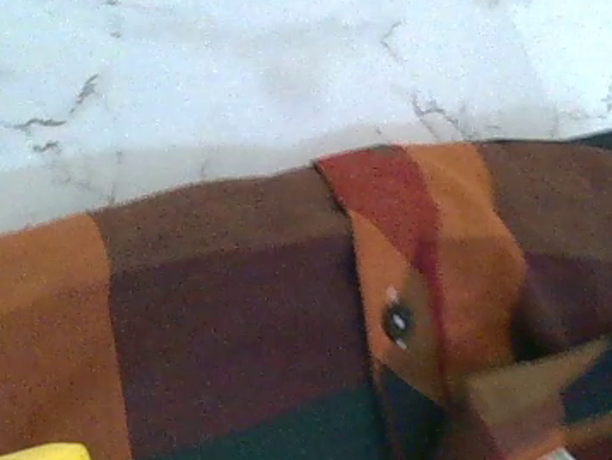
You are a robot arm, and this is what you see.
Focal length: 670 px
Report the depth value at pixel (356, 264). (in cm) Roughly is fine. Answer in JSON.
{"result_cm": 21}
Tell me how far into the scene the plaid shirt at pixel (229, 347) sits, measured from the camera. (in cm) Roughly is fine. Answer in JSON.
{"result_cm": 18}
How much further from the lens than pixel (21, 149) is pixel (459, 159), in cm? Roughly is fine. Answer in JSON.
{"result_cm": 5}
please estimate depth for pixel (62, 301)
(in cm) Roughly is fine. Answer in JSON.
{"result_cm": 16}
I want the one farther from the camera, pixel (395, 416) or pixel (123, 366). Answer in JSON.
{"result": "pixel (395, 416)"}
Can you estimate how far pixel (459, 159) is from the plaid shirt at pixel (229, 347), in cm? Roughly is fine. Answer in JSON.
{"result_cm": 11}
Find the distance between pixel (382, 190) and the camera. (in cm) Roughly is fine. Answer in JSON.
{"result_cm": 22}
